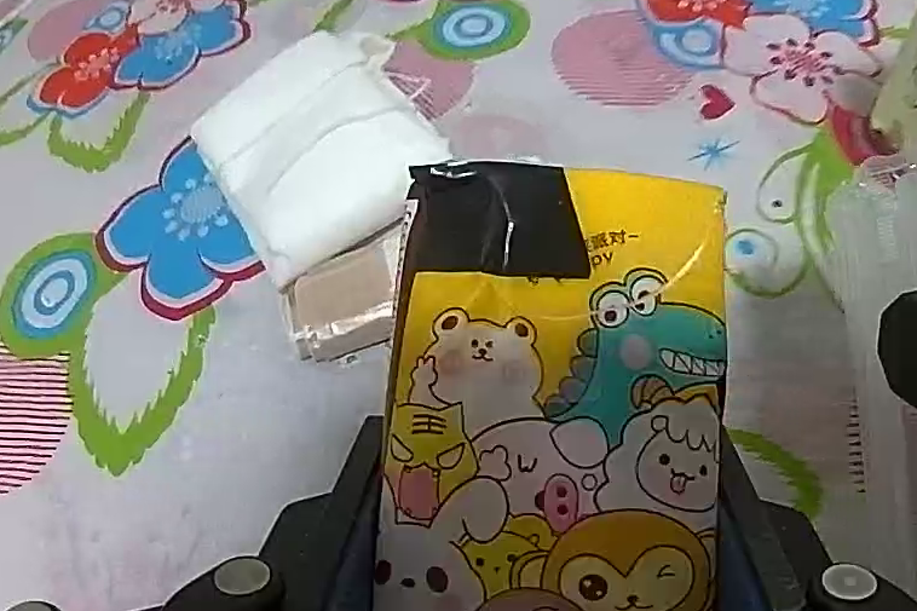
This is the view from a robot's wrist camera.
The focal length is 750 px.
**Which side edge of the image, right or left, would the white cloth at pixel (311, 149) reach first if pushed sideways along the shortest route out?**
Left.

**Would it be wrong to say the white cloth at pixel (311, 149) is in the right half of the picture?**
Yes.

